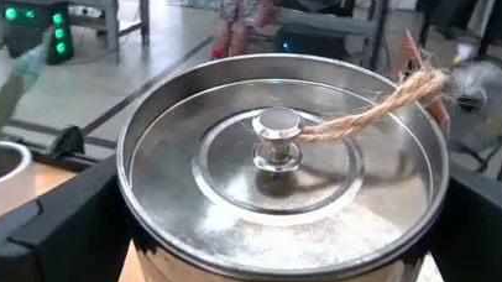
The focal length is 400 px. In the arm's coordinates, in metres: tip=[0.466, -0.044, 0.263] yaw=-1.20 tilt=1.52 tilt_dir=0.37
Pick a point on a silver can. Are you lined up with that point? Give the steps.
Silver can: at (283, 223)
Spot straight below the gripper: (280, 167)
Error right in the image ≈ -0.002 m
Error up in the image ≈ -0.026 m
Image right, in the arm's axes = (cos(yaw), sin(yaw)) = (cos(-1.20), sin(-1.20)) = (0.362, -0.932)
Image up, in the arm's axes = (-sin(yaw), cos(yaw)) = (0.932, 0.362)
Move = error right × image right + error up × image up = -0.002 × (0.362, -0.932) + (-0.026) × (0.932, 0.362) = (-0.025, -0.008) m
New position = tip + move = (0.466, -0.044) + (-0.025, -0.008) = (0.441, -0.052) m
Length of the move = √((-0.025)² + (-0.008)²) = 0.026 m
Lined up (within 0.02 m)? 0.026 ≥ 0.02, so no
